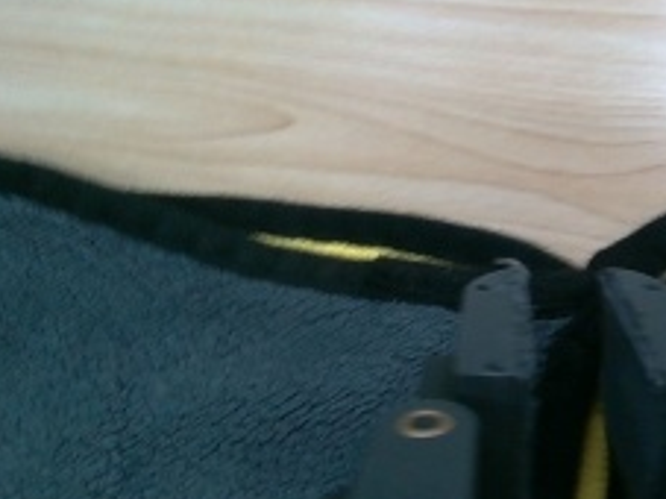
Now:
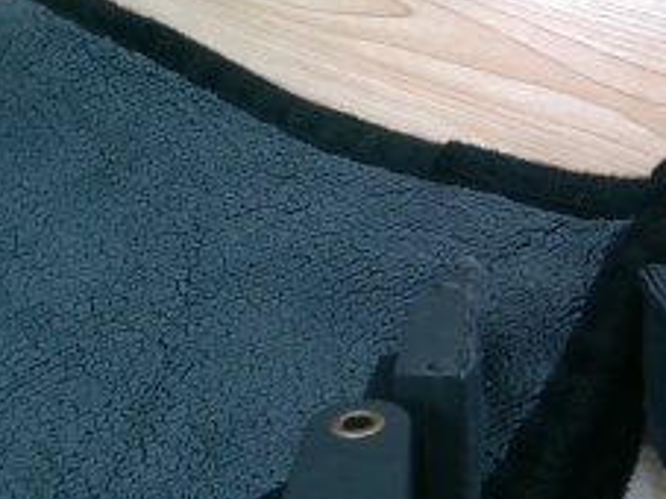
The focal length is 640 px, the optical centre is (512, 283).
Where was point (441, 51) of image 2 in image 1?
[337, 161]
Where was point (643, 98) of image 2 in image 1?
[560, 172]
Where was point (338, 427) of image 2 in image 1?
on the gripper
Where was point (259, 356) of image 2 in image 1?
out of view
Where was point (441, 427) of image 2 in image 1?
on the gripper
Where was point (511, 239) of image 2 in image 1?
hidden
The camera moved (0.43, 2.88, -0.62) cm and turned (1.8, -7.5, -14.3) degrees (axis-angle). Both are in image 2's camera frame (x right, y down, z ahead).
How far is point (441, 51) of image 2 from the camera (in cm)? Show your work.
Match in image 1: (337, 161)
Lens distortion: small
Without the rotation = (337, 161) rotated by (-1.8, 7.5, 14.3) degrees = (456, 156)
Shift in y = 156 − 51 = 105 px
Pixels from centre = 156 − 283 = -127 px
Depth = (focal length × move down − pixels from centre × move ahead) ÷ shift = (640 × 2.88 − (-127) × (-0.62)) ÷ 105 = (1843.2 − 78.74) ÷ 105 = 1764.46 ÷ 105 = 16.8 cm
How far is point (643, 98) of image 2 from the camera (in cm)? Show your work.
Match in image 1: (560, 172)
Lens distortion: small
Without the rotation = (560, 172) rotated by (-1.8, 7.5, 14.3) degrees = (668, 216)
Shift in y = 216 − 98 = 118 px
Pixels from centre = 216 − 283 = -67 px
Depth = (focal length × move down − pixels from centre × move ahead) ÷ shift = (640 × 2.88 − (-67) × (-0.62)) ÷ 118 = (1843.2 − 41.54) ÷ 118 = 1801.66 ÷ 118 = 15.3 cm
